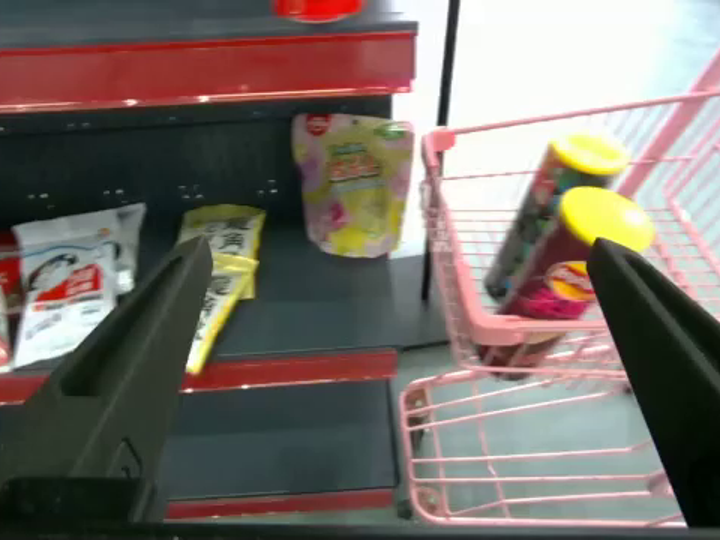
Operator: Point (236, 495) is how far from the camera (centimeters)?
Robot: Point (236, 495) is at a depth of 90.2 centimeters.
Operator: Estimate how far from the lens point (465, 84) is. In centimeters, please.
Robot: Measured from the camera, point (465, 84) is 220.1 centimeters away.
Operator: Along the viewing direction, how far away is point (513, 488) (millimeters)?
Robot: The range from the camera to point (513, 488) is 1020 millimeters.
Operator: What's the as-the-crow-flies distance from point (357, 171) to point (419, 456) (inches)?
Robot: The distance separating point (357, 171) and point (419, 456) is roughly 25.3 inches.
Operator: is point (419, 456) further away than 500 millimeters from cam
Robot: yep
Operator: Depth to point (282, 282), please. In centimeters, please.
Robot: Measured from the camera, point (282, 282) is 72.1 centimeters away.
